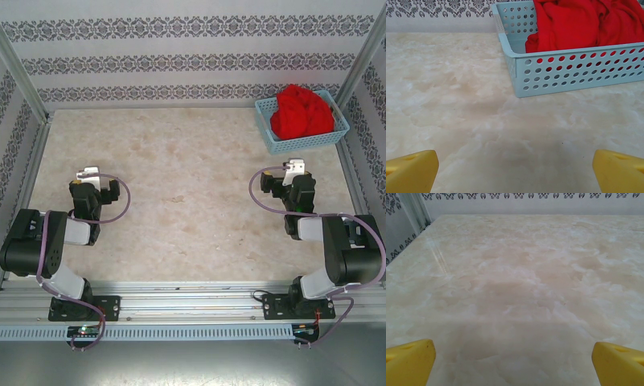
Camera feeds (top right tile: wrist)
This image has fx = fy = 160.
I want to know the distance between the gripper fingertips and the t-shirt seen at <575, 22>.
~0.236 m
